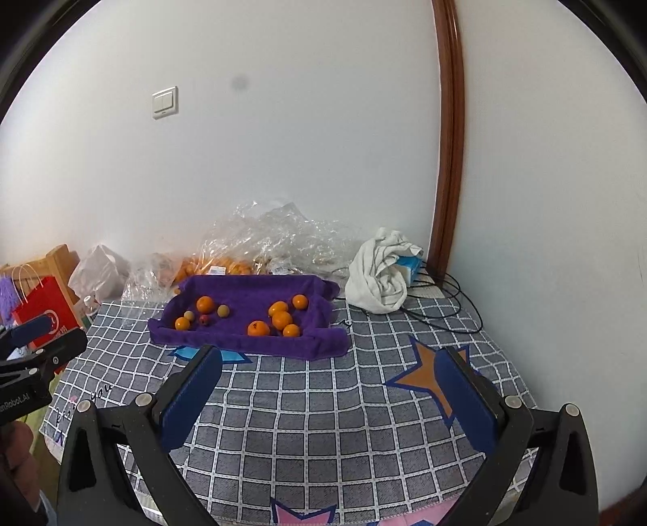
<question>Would you say the spot at pixel (259,434) or the spot at pixel (321,341) is farther from the camera?</question>
<answer>Probably the spot at pixel (321,341).</answer>
<question>The spot at pixel (437,268) — depth? Measure in centimeters.</question>
<answer>Looks like 73.0cm.</answer>
<question>What's the camera depth reading for the spot at pixel (322,342)? Measure in centimeters.</question>
<answer>It's 41.5cm away.</answer>
